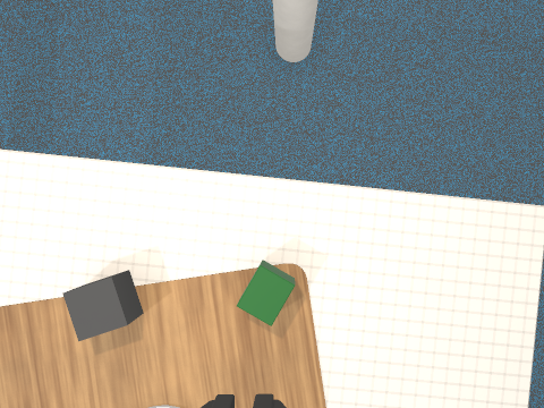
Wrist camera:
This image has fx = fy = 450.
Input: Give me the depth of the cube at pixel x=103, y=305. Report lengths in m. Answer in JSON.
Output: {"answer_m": 0.369}
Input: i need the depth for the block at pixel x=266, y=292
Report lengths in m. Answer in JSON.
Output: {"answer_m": 0.367}
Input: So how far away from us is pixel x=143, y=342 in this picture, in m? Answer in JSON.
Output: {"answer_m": 0.409}
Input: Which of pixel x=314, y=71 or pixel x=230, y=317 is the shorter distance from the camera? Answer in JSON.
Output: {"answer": "pixel x=230, y=317"}
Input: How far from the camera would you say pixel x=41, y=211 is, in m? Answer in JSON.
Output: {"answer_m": 0.414}
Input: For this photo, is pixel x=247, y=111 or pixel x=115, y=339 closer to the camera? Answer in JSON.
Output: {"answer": "pixel x=115, y=339"}
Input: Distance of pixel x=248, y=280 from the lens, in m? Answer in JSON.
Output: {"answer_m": 0.406}
